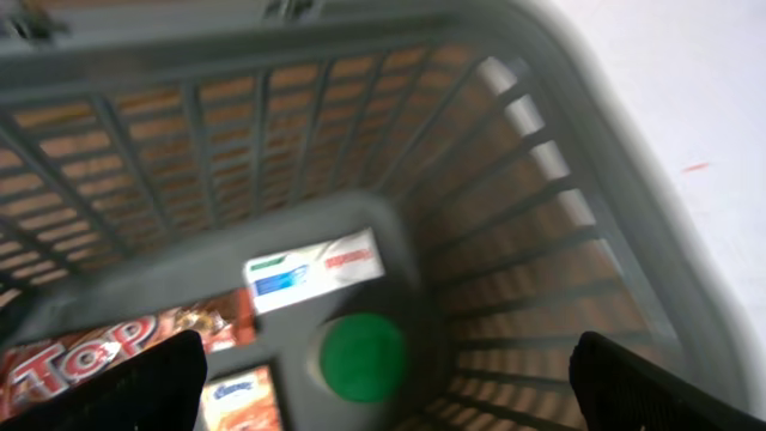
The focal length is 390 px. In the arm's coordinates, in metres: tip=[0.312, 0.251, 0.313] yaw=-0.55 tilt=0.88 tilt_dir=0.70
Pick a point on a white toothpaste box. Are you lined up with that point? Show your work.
White toothpaste box: pixel (291, 275)
Going straight down, the gripper lands at: (266, 360)
Offset right in the image ≈ 0.011 m
Offset up in the image ≈ 0.071 m
Image right, in the arm's axes = (cos(yaw), sin(yaw)) = (cos(-0.55), sin(-0.55)) = (0.853, -0.523)
Image up, in the arm's axes = (-sin(yaw), cos(yaw)) = (0.523, 0.853)
Move = offset right · image right + offset up · image up = 0.011 · (0.853, -0.523) + 0.071 · (0.523, 0.853) = (0.047, 0.055) m
Goal = tip + move = (0.312, 0.251) + (0.047, 0.055) = (0.359, 0.306) m
Distance to move = √(0.047² + 0.055²) = 0.072 m
Lined up (within 0.02 m)? 0.072 ≥ 0.02, so no
